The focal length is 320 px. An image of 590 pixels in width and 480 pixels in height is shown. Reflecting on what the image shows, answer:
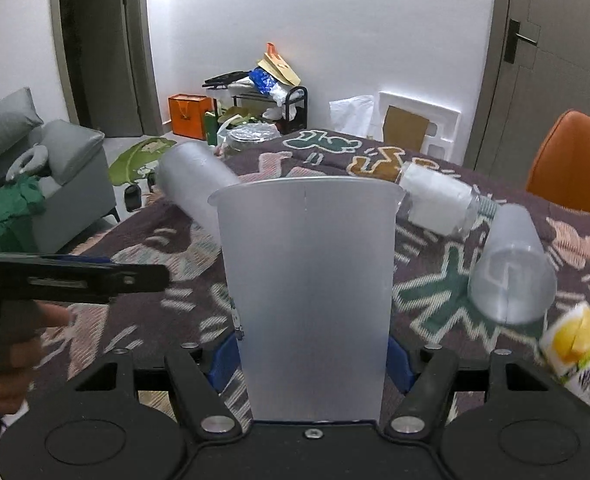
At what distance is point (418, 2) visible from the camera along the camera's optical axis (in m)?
1.18

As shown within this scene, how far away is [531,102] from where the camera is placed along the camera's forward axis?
1133 mm

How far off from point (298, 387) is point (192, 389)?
4.7cm

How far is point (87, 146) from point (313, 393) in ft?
5.11

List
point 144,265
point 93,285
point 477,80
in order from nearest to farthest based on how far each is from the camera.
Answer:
1. point 93,285
2. point 144,265
3. point 477,80

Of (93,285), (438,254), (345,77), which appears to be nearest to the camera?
(93,285)

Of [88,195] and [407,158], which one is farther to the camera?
[88,195]

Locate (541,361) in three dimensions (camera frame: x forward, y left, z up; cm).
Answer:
(21.5, -22.2, -10.8)

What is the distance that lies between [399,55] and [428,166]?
1277mm

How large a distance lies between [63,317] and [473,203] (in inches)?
15.51

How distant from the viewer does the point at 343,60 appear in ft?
5.19

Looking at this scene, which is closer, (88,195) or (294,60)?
(88,195)

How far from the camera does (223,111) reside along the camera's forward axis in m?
2.01

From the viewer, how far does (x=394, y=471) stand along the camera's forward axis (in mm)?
41

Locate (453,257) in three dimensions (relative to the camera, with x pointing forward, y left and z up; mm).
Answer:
(324, -173, -18)

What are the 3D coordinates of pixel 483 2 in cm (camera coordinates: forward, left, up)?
(100.1, -84.5, 112.0)

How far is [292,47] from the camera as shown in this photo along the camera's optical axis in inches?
66.69

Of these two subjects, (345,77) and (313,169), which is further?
(345,77)

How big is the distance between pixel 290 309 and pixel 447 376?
0.170 feet

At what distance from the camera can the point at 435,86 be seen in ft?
4.58

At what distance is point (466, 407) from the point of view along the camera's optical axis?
0.648 ft

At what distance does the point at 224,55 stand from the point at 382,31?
1.13m

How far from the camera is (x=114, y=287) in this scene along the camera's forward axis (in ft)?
0.52
